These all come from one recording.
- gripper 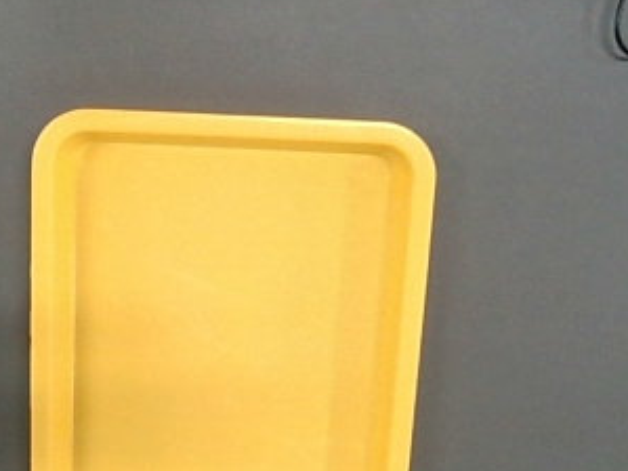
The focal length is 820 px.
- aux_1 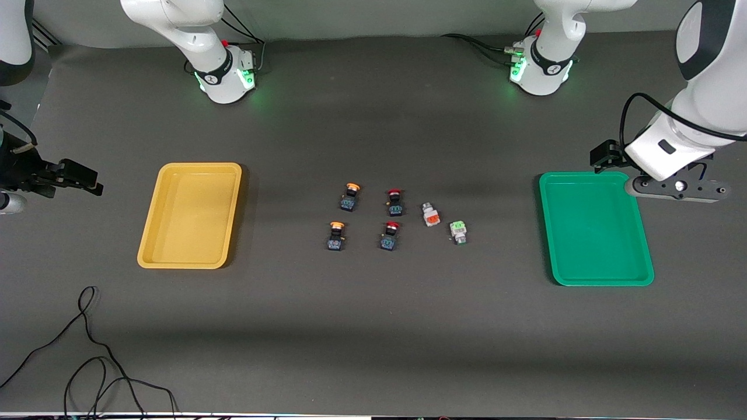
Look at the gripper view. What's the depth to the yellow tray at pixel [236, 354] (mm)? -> The camera depth at the yellow tray at pixel [236, 354] is 578mm.
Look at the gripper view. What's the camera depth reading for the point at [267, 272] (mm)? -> The camera depth at the point at [267, 272] is 570mm.
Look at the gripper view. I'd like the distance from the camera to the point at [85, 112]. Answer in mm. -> The camera is separated from the point at [85, 112] by 508mm.
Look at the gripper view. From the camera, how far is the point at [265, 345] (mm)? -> The camera is separated from the point at [265, 345] by 580mm.
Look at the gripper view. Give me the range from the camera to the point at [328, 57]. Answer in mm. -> The point at [328, 57] sits 550mm from the camera.
